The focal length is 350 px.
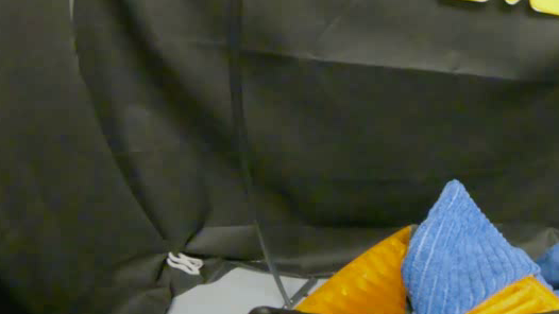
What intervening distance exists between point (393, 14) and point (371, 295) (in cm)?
55.6

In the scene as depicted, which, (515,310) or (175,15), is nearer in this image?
(515,310)

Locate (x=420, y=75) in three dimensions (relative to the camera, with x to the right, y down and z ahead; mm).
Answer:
(262, -173, 579)

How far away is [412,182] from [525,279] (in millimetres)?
742

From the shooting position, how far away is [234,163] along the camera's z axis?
2.819 ft

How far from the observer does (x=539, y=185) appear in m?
0.720

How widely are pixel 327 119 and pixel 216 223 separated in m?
0.579

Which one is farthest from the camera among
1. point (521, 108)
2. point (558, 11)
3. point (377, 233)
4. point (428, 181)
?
point (377, 233)

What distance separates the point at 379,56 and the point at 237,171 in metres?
0.492

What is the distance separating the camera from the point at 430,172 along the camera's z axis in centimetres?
74.3

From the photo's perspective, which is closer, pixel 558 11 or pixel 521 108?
pixel 558 11

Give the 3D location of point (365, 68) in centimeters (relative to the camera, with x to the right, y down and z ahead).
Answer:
(15.4, -18.4, 58.8)

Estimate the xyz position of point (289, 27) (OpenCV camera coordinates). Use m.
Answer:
(0.007, -0.252, 0.559)

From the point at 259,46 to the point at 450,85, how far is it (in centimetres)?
37.8

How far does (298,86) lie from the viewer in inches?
24.98

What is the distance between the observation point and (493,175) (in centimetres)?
73.2

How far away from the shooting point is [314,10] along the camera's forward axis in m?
0.532

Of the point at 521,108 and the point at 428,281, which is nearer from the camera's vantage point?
the point at 428,281

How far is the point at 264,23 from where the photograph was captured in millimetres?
564

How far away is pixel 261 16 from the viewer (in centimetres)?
55.6

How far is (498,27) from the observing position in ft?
1.583

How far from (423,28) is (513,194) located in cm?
60.3

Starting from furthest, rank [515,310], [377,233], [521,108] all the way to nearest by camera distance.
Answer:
[377,233]
[521,108]
[515,310]
